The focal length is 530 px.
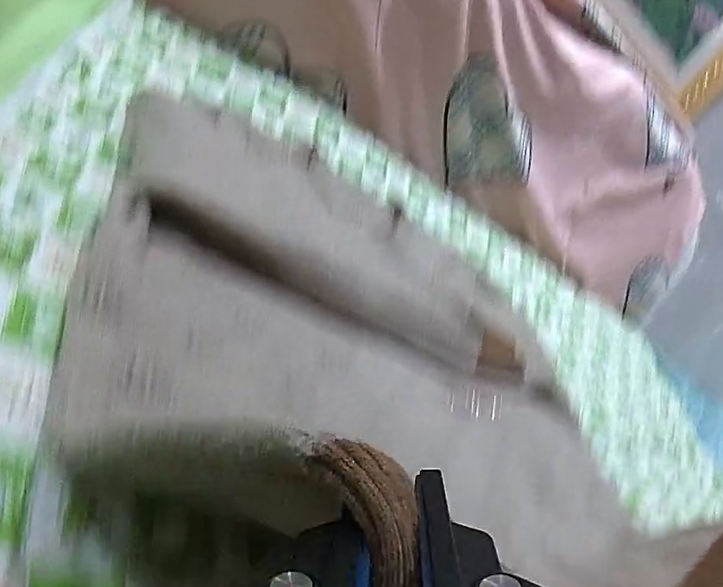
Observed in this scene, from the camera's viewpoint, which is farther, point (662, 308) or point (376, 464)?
point (662, 308)

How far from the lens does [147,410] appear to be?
23.4cm

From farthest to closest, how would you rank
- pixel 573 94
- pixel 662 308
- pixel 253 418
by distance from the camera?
pixel 662 308
pixel 573 94
pixel 253 418

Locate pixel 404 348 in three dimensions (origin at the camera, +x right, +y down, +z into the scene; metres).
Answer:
(0.035, 0.045, 0.439)

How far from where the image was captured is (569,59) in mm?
758

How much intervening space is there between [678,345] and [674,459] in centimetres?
109.0

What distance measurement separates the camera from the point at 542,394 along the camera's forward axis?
52.9 centimetres

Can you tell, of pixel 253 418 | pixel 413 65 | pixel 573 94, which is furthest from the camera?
pixel 573 94

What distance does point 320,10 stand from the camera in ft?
1.996

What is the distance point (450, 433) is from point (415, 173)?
46.6 centimetres

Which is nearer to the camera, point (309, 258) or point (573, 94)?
point (309, 258)

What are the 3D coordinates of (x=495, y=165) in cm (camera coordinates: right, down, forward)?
(20.8, -20.5, 81.2)

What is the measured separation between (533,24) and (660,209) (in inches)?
20.04

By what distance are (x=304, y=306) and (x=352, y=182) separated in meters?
0.277

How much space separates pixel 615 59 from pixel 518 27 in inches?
10.66

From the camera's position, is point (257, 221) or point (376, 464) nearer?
point (376, 464)

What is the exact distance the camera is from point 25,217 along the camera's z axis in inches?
10.41

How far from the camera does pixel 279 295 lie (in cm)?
37.6

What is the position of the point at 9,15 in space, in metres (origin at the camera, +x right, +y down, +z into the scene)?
(-0.341, -0.278, 0.383)

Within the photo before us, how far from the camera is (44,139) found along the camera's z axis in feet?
1.076

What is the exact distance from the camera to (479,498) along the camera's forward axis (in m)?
0.349

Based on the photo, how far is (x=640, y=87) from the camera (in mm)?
860

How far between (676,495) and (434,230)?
48.2cm
